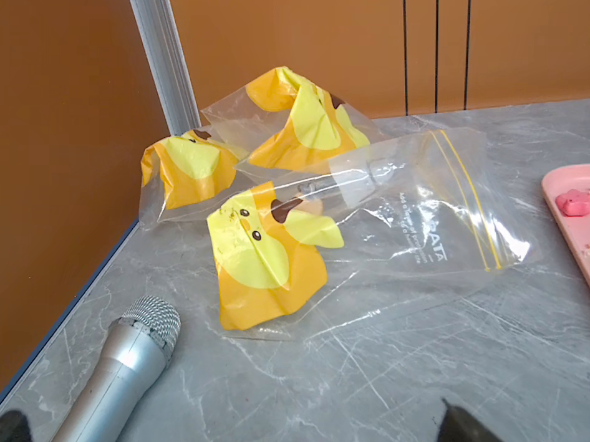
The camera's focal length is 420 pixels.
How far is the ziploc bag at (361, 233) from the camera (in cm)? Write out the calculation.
Real size ≈ 18.0 cm
Edges: (216, 273), (504, 195)
Size in pixels = √((504 - 216)² + (273 - 195)²) = 298 px
Distance = focal length × real size / size in pixels = 420 × 18.0 / 298 = 25.4 cm
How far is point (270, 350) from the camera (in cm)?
29.8
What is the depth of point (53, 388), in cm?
31.4
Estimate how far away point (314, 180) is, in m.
0.299
